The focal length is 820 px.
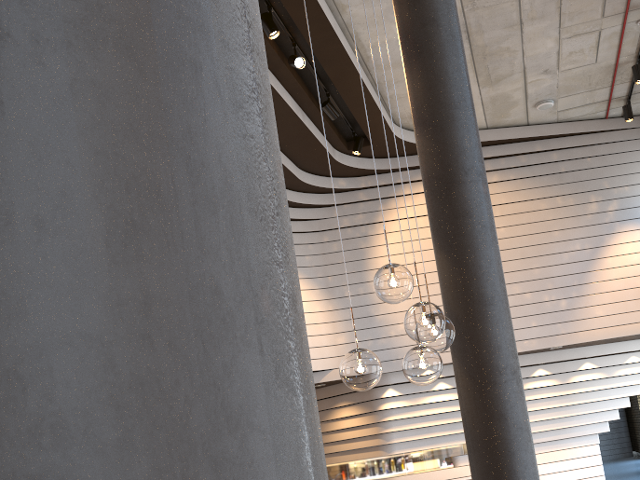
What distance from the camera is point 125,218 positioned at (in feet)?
0.93

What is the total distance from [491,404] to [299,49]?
611 cm

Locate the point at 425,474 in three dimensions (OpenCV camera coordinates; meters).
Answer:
(1.70, 3.79, 12.89)

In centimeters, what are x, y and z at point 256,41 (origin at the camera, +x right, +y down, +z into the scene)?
(-3, -9, 41)

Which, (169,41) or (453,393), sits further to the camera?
(453,393)

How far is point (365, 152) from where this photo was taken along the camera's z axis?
12549 millimetres

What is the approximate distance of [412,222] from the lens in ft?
42.4

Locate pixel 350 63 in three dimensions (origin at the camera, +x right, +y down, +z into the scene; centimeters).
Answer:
(36, -199, 979)

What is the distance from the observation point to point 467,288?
4.57 m

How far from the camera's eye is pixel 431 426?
13.4 meters

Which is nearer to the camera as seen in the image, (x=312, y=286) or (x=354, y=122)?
(x=354, y=122)

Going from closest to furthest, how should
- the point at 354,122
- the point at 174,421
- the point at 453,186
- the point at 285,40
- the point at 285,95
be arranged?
the point at 174,421, the point at 453,186, the point at 285,40, the point at 285,95, the point at 354,122

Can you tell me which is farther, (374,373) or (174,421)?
(374,373)

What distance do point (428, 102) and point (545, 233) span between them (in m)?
8.44

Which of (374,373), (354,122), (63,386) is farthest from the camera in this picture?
(354,122)

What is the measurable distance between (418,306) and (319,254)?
9624mm

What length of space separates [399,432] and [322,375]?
1.62 meters

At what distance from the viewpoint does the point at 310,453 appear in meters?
0.34

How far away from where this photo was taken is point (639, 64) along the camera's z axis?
11.1 metres

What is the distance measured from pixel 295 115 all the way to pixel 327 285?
319 centimetres

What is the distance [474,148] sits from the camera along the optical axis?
4.81m

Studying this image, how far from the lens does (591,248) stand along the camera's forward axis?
12729mm

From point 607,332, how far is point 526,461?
8.65 m
